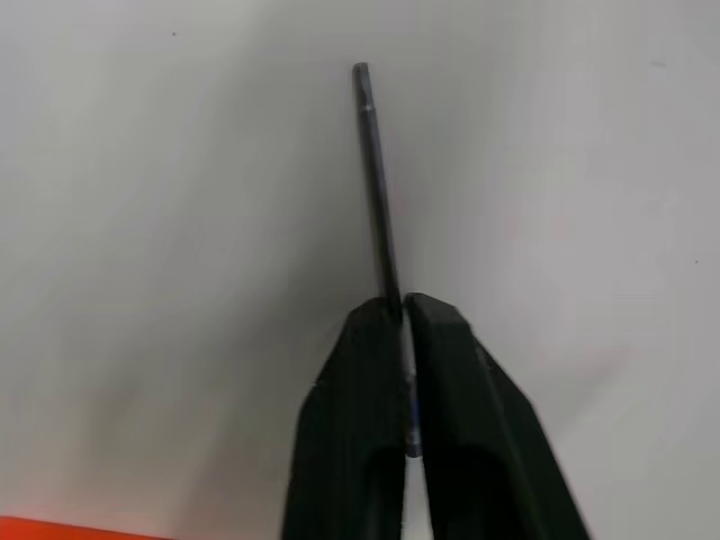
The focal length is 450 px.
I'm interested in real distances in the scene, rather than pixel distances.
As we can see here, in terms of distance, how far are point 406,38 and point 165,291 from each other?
71mm

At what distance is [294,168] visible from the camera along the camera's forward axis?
0.09 meters

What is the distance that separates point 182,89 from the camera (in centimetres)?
8.2

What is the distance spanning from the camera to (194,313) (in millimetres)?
97

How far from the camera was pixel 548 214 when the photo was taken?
0.325ft

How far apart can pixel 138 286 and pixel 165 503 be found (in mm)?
61

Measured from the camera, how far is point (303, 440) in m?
0.06

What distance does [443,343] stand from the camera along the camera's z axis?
0.07 metres

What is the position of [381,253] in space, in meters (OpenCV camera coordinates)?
(0.006, -0.004, 0.098)

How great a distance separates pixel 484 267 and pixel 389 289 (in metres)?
0.02

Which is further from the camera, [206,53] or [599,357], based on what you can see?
[599,357]

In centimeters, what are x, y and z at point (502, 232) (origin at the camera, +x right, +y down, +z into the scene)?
(3.3, -0.9, 9.9)

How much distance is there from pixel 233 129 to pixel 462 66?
0.05 metres

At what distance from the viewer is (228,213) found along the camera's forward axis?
0.09m

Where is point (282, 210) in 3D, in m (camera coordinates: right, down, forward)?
(-0.015, -0.012, 0.091)

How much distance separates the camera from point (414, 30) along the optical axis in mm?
84

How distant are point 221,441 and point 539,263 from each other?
88mm

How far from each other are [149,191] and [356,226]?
4.2 cm

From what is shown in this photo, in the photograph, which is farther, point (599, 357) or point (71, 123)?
point (599, 357)

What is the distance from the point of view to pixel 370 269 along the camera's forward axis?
0.324ft
